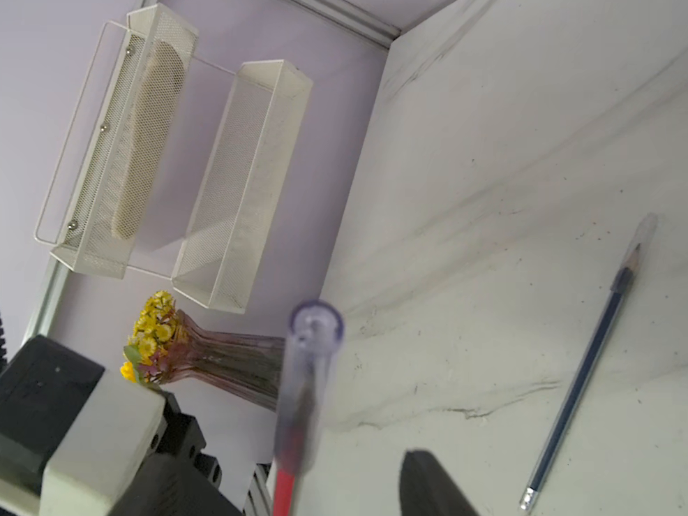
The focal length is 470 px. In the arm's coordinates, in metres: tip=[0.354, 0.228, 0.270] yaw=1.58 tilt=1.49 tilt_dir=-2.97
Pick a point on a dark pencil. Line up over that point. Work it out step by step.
Dark pencil: at (629, 268)
Spot straight below the gripper: (289, 478)
Gap right in the picture ~ -0.002 m
Gap up in the picture ~ 0.175 m
Picture right, in the arm's axes = (cos(yaw), sin(yaw)) = (cos(1.58), sin(1.58)) = (-0.009, 1.000)
Picture up, in the arm's axes = (-sin(yaw), cos(yaw)) = (-1.000, -0.009)
Move = gap right * picture right + gap up * picture up = -0.002 * (-0.009, 1.000) + 0.175 * (-1.000, -0.009) = (-0.175, -0.004) m
Target = tip + move = (0.354, 0.228) + (-0.175, -0.004) = (0.179, 0.224) m
Distance to move = sqrt((-0.175)**2 + (-0.004)**2) = 0.175 m
Already lined up (within 0.02 m)? 0.175 >= 0.02, so no
